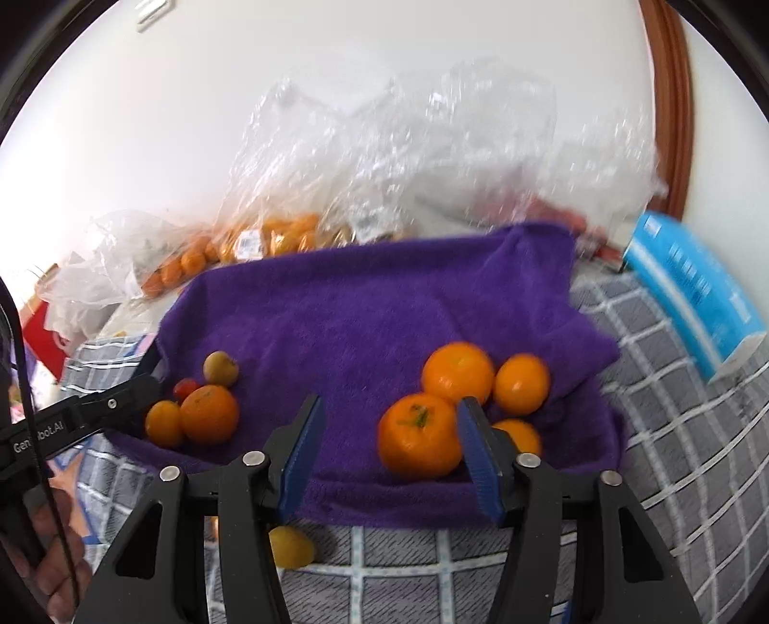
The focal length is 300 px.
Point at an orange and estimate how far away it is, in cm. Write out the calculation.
Pixel: (457, 371)
Edges: (427, 359), (492, 386)
Size in pixels = √((492 − 427)² + (386 − 359)²) = 70 px
True size ≈ 3.8 cm
Distance = focal length × true size / size in pixels = 300 × 3.8 / 70 = 16.3 cm
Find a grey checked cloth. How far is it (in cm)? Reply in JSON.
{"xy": [372, 572], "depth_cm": 10.5}
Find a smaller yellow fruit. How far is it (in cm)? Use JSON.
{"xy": [220, 369], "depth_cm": 18.4}
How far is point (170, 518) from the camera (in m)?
0.044
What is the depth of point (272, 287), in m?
0.269
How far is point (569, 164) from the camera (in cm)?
27.9
